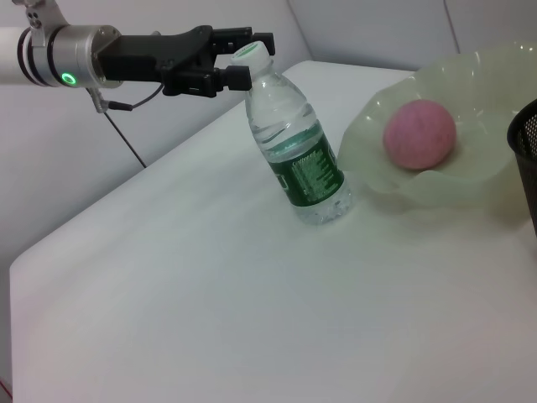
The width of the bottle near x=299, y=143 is 6 cm.
